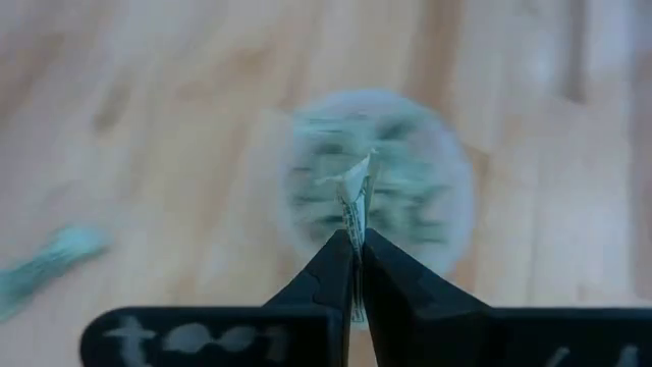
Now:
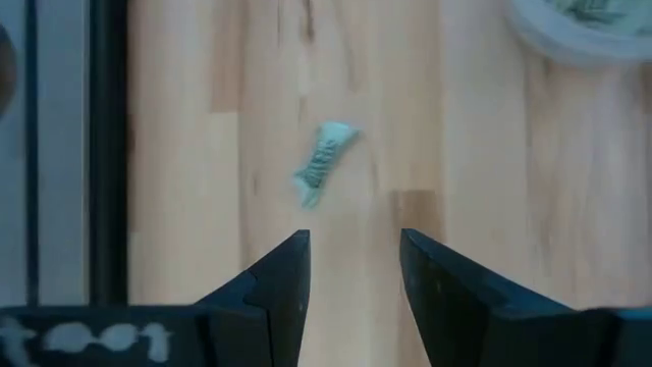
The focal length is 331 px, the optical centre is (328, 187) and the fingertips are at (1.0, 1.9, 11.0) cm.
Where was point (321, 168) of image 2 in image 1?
[38, 275]
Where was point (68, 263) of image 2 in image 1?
out of view
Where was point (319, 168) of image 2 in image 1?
[35, 275]
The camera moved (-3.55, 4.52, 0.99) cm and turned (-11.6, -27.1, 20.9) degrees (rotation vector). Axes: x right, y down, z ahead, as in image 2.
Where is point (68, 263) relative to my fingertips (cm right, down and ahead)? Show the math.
Match in image 1: out of view, so can't triangulate
Depth by eye ≈ 23.9 cm
Right of the camera ≈ -19.0 cm
Down from the camera ≈ 5.6 cm
Offset = (right, down, depth) − fingertips = (-19.0, 5.6, 23.9) − (1.0, 1.9, 11.0) = (-20.0, 3.7, 12.9) cm
Between the fingers? no
